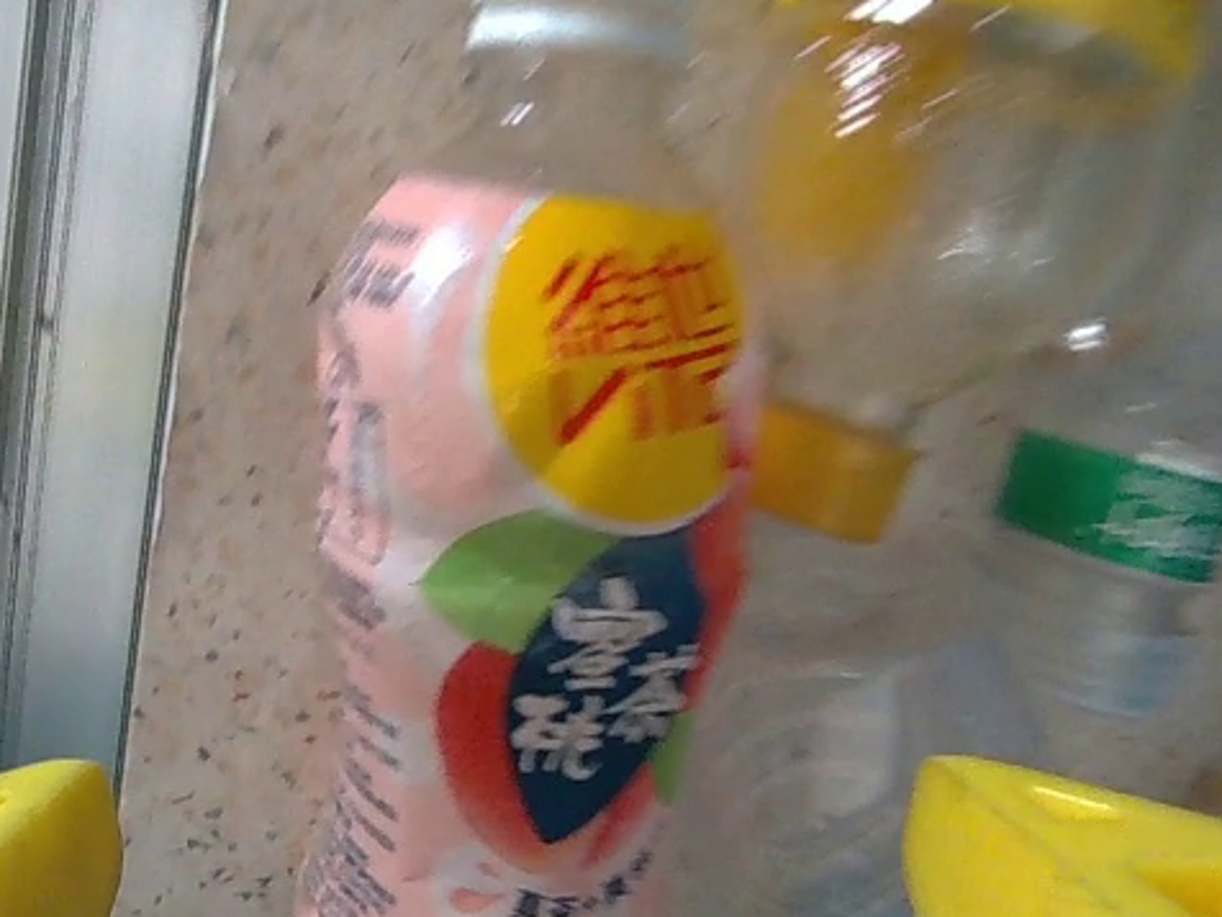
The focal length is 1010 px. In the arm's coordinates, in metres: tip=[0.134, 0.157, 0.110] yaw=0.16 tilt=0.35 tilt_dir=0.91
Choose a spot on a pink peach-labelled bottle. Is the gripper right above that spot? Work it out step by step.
Pink peach-labelled bottle: at (530, 579)
Going straight down, the gripper lands at: (428, 635)
Error right in the picture ≈ 0.011 m
Error up in the picture ≈ 0.008 m
Picture right, in the arm's axes = (cos(yaw), sin(yaw)) = (cos(0.16), sin(0.16)) = (0.987, 0.159)
Picture up, in the arm's axes = (-sin(yaw), cos(yaw)) = (-0.159, 0.987)
Move = error right × picture right + error up × picture up = 0.011 × (0.987, 0.159) + 0.008 × (-0.159, 0.987) = (0.010, 0.010) m
Target = tip + move = (0.134, 0.157) + (0.010, 0.010) = (0.144, 0.167) m
Length of the move = √(0.010² + 0.010²) = 0.014 m
Lined up (within 0.02 m)? 0.014 < 0.02, so yes
